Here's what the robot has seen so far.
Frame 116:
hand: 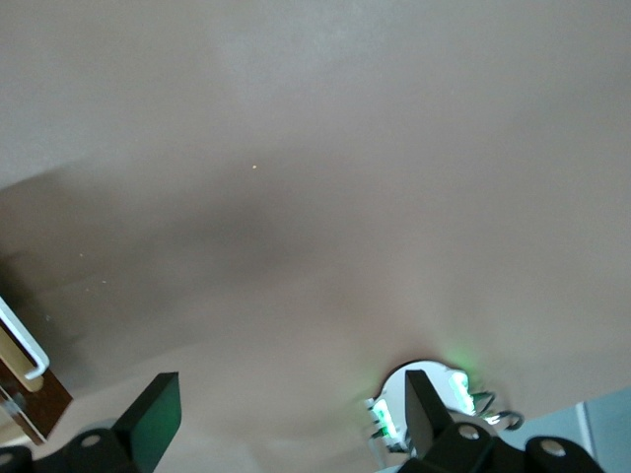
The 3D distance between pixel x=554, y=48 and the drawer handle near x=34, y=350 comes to 0.829 m.
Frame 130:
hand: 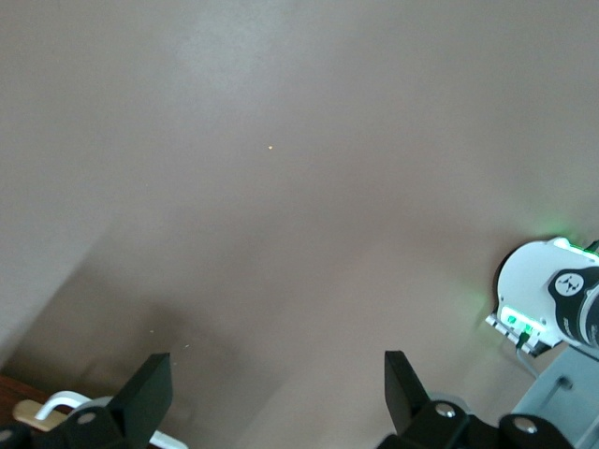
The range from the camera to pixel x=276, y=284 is 0.554 m.
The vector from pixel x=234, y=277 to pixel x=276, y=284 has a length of 0.065 m.
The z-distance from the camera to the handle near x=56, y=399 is 0.365 m.
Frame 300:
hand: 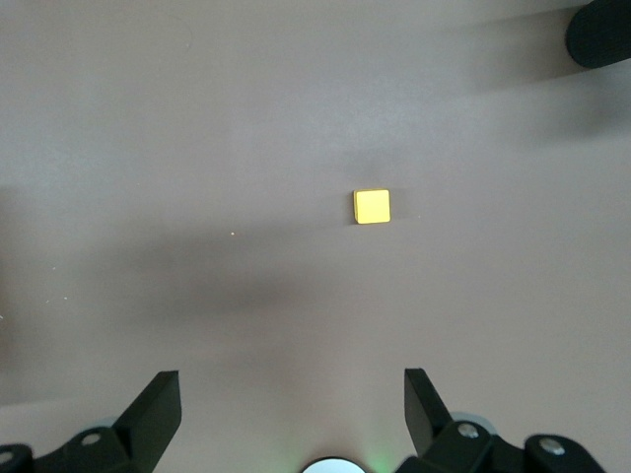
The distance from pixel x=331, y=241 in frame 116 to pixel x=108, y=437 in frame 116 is 0.533 m.
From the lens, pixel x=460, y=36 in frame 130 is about 0.539 m away.
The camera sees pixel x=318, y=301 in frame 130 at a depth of 0.577 m.
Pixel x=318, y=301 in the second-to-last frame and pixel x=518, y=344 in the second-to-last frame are 0.385 m apart.
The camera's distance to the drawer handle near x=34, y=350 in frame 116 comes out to 0.494 m.
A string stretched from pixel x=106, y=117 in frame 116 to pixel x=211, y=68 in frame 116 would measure 0.167 m.
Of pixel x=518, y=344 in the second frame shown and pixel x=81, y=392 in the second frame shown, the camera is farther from pixel x=518, y=344 in the second frame shown.
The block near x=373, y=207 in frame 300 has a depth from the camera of 0.585 m.
